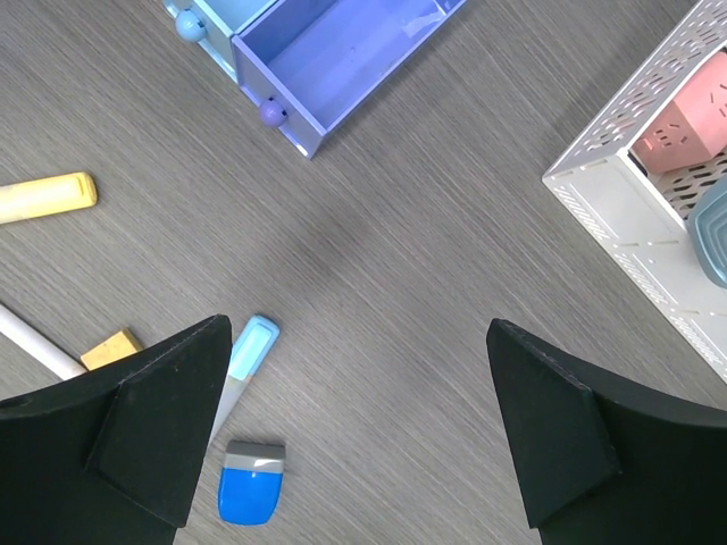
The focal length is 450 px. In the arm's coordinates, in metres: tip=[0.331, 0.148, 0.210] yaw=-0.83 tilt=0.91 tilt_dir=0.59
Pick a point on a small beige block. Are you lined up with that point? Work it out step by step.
Small beige block: pixel (122, 345)
Going straight down, the gripper lands at: (312, 301)
Error right in the image ≈ -0.130 m
Error up in the image ≈ -0.030 m
Image right, in the arm's axes = (cos(yaw), sin(yaw)) = (cos(-0.83), sin(-0.83)) = (0.675, -0.738)
Image up, in the arm's axes = (-sin(yaw), cos(yaw)) = (0.738, 0.675)
Move = error right × image right + error up × image up = -0.130 × (0.675, -0.738) + (-0.030) × (0.738, 0.675) = (-0.110, 0.076) m
Target = tip + move = (0.331, 0.148) + (-0.110, 0.076) = (0.221, 0.224) m
Distance to move = √((-0.110)² + 0.076²) = 0.134 m
Lined up (within 0.02 m)? 0.134 ≥ 0.02, so no
